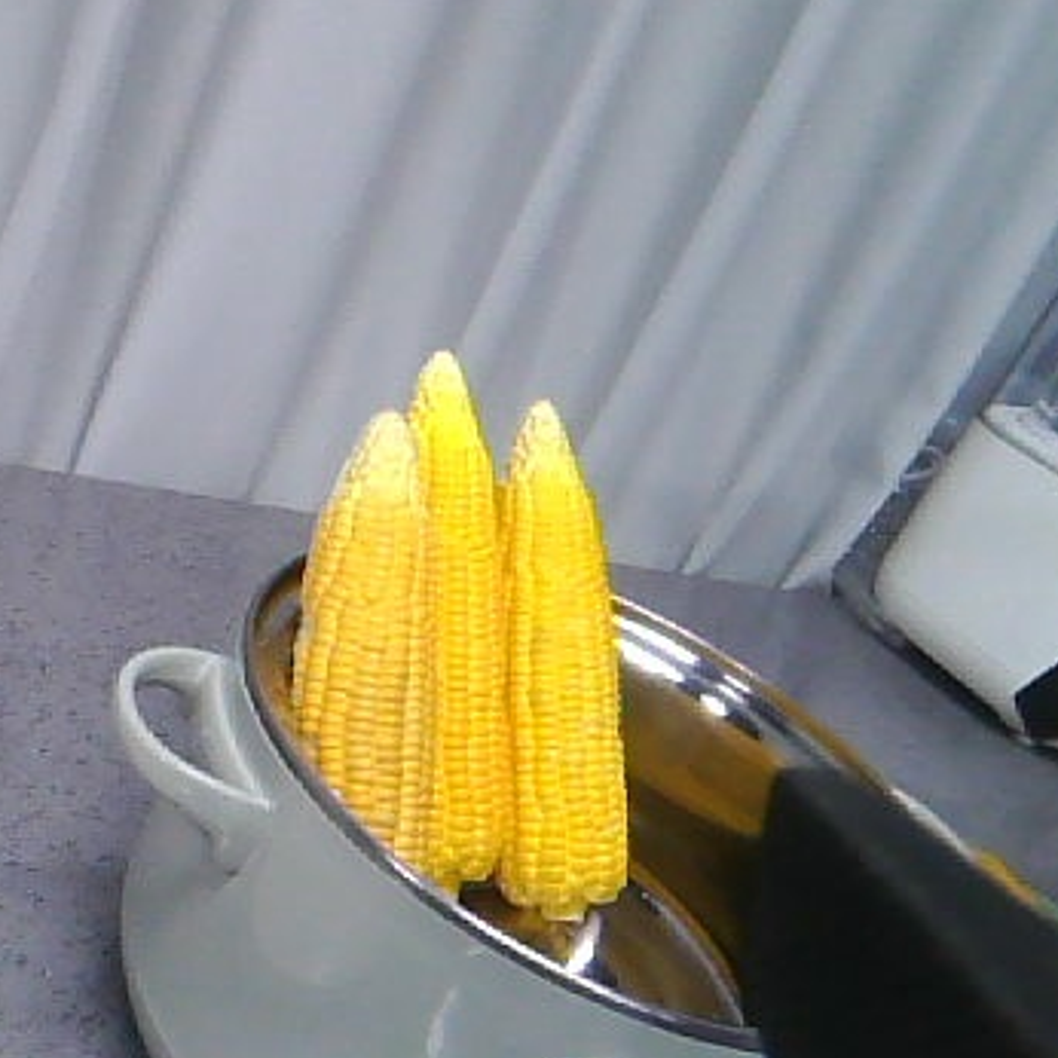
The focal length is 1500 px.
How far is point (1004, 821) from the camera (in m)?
0.869
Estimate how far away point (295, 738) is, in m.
0.412
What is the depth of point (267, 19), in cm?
72.8
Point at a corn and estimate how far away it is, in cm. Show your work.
Location: (564, 866)
Edge pixels: (562, 423), (562, 918)
Apparent size = 918 − 423 = 495 px
Real size ≈ 17.3 cm
Depth = focal length × real size / apparent size = 1500 × 17.3 / 495 = 52.4 cm
